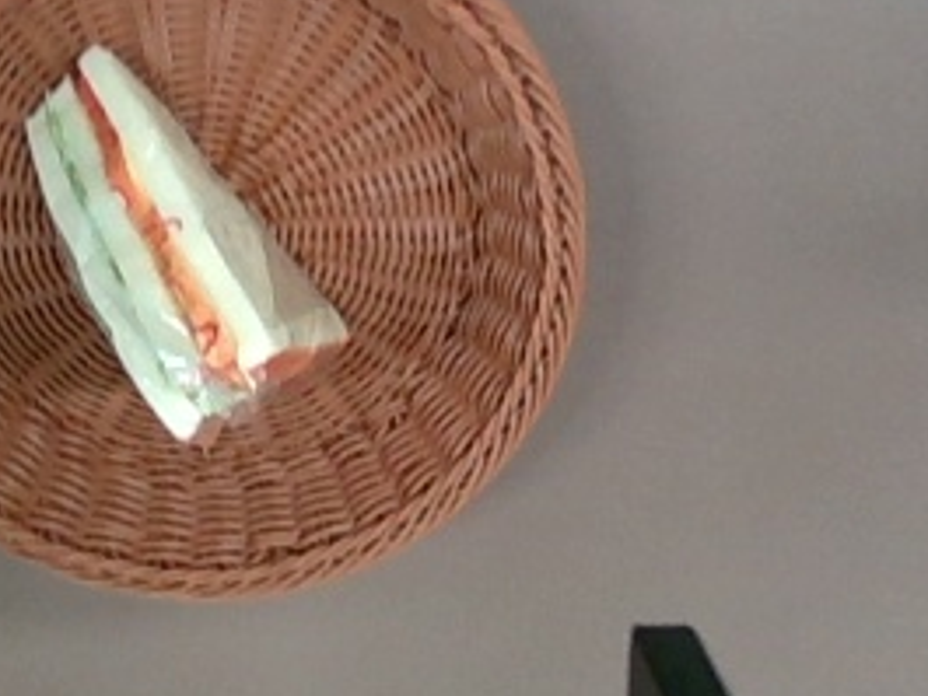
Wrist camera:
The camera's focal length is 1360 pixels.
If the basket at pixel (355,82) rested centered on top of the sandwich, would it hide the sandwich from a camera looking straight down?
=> Yes.
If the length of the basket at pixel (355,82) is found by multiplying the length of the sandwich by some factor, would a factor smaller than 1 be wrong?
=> Yes.
